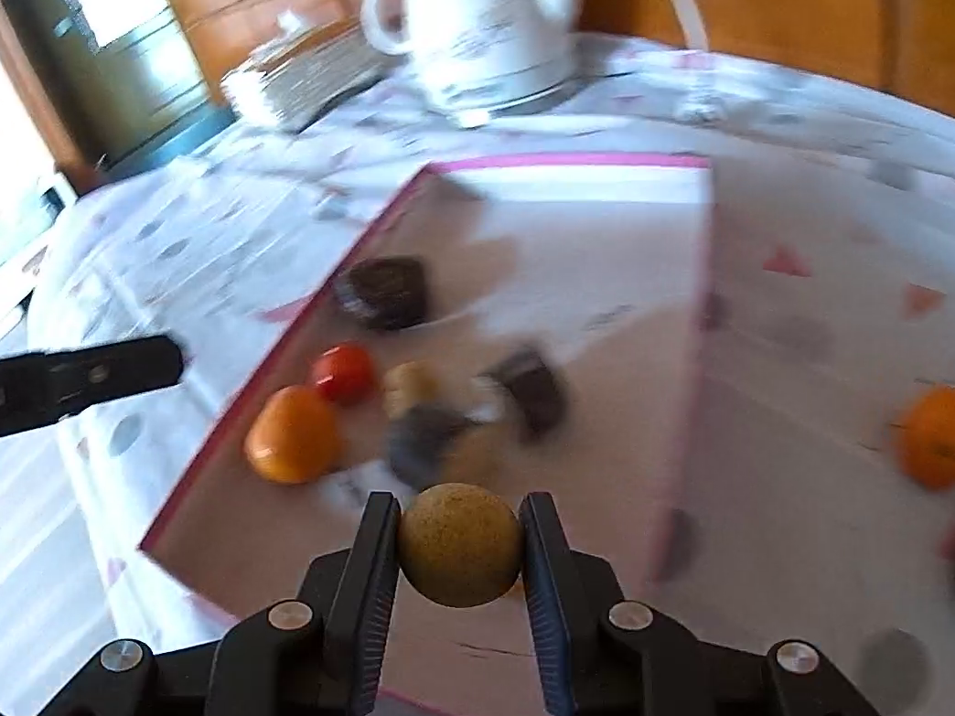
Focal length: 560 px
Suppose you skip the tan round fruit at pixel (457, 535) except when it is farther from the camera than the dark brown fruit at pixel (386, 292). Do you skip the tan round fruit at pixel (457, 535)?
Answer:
Yes
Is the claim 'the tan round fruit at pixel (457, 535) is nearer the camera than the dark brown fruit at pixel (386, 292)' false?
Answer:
No
